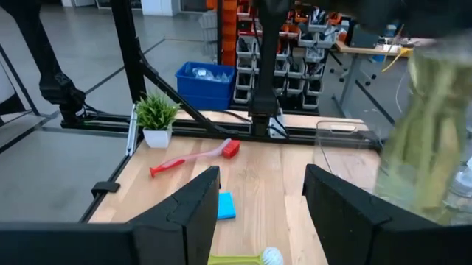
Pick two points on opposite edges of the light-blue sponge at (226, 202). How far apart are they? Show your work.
True size ≈ 6.0 cm
Edge pixels: (226, 192), (226, 218)
Size in pixels = 218 − 192 = 26 px
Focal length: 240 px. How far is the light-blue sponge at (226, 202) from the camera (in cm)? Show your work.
Depth = focal length × true size / size in pixels = 240 × 6.0 / 26 = 55.4 cm
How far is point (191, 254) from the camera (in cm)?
6.4
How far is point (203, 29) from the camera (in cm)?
261.8
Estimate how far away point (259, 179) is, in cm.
61.3
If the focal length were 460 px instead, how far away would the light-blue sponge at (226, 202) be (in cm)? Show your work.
Depth = focal length × true size / size in pixels = 460 × 6.0 / 26 = 106.2 cm
